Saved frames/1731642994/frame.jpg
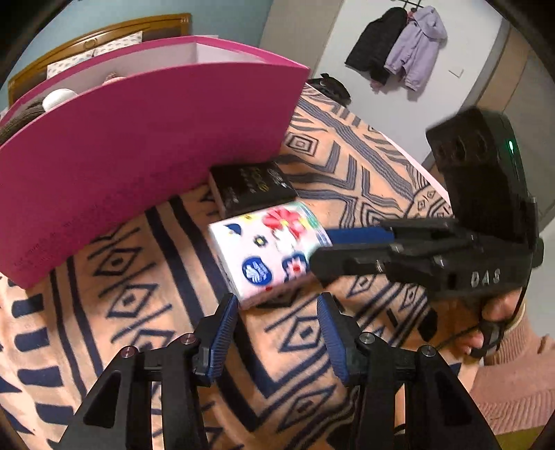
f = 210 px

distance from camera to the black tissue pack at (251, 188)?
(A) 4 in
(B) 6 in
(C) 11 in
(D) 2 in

B

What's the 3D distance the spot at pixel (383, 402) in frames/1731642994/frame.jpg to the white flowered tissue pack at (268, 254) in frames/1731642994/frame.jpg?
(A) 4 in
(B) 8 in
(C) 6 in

A

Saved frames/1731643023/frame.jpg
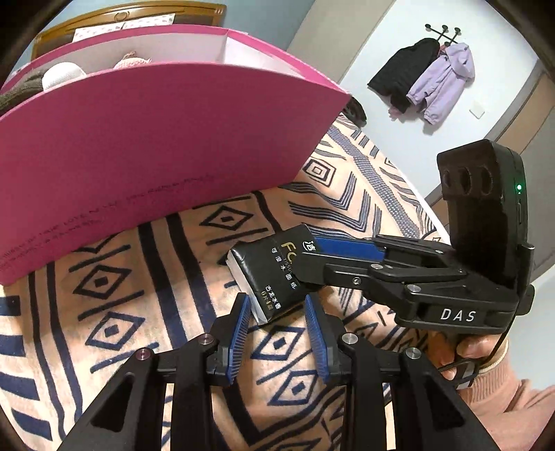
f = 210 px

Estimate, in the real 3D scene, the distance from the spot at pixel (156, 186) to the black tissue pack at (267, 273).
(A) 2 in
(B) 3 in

B

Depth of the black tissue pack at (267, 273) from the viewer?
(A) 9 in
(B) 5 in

B

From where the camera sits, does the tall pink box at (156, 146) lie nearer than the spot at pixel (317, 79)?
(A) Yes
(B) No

A

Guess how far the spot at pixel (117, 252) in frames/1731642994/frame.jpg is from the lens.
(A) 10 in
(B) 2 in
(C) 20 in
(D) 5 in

D

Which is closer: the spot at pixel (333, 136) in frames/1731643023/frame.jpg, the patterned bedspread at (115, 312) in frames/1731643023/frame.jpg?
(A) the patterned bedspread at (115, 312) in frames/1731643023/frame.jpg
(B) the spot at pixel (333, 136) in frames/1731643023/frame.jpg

A

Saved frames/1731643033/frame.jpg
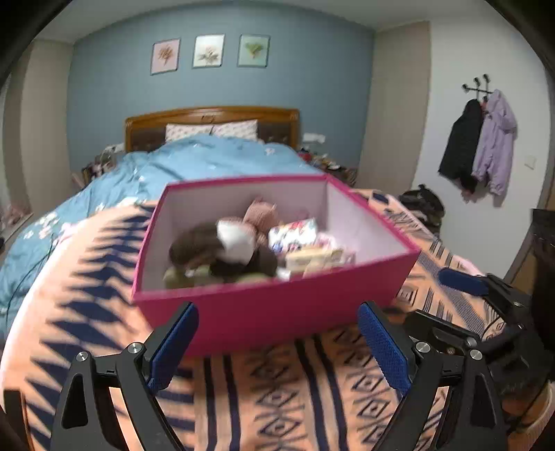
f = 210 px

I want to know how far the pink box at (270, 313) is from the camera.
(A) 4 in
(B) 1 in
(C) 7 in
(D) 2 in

C

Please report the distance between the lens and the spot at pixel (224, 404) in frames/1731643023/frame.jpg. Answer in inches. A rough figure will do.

4 in.

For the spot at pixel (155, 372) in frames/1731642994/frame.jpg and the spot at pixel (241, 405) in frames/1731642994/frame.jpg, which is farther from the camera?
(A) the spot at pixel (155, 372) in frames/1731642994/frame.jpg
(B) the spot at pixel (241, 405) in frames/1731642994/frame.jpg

B

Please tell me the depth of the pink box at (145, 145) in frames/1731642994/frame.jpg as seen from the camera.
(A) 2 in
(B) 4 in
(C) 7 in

B

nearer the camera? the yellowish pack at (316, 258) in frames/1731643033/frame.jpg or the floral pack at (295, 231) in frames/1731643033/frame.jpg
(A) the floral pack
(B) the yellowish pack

B

